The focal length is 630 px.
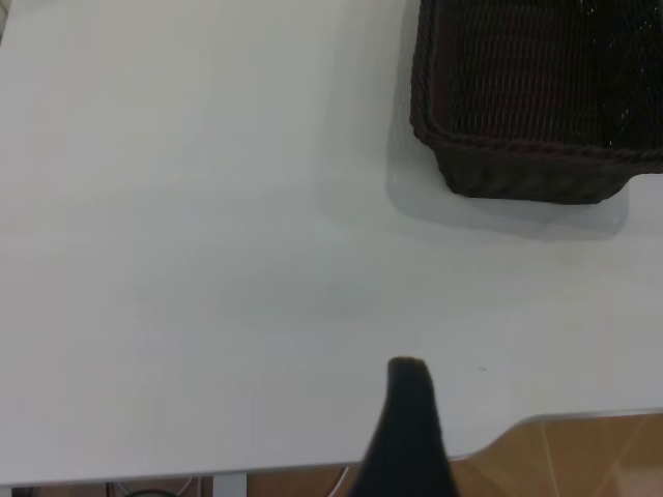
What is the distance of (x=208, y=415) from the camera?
1.536 feet

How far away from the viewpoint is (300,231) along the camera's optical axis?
0.535 m

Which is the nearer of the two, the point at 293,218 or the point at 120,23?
the point at 293,218

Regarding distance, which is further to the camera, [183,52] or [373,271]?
[183,52]

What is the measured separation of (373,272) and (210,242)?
0.452 ft

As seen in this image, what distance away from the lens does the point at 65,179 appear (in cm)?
55.3

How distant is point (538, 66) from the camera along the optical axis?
0.606m

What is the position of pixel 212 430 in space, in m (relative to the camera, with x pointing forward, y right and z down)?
(0.464, -0.091, 0.127)

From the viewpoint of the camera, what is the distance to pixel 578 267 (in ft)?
1.719

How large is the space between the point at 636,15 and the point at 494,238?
230mm

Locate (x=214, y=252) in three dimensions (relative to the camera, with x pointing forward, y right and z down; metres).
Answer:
(0.526, -0.102, -0.003)

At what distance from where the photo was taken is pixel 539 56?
61.2cm

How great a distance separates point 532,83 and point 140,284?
0.397 m

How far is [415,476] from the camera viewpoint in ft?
0.278

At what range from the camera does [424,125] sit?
1.506 ft

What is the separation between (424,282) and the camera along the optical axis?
20.35 inches

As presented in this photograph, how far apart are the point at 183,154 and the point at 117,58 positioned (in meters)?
0.132

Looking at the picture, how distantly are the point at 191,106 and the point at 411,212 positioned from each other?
22.8 centimetres

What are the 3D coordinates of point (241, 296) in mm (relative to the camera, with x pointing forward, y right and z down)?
(509, -78, 33)

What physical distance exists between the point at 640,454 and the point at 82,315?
1195 millimetres
